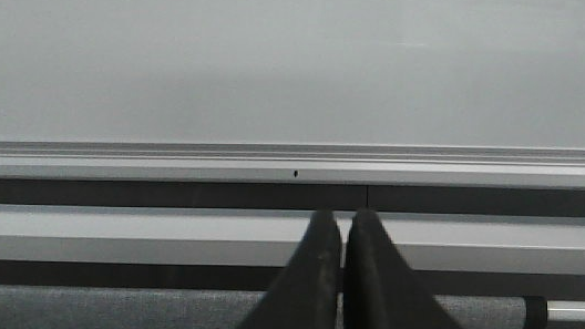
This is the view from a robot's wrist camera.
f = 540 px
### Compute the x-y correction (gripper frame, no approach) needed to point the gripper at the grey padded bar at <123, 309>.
10.2 centimeters left; 11.4 centimeters down

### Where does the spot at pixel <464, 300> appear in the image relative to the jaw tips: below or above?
below

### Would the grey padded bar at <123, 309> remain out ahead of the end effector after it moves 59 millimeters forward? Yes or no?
yes

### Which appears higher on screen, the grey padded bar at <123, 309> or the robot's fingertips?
the robot's fingertips

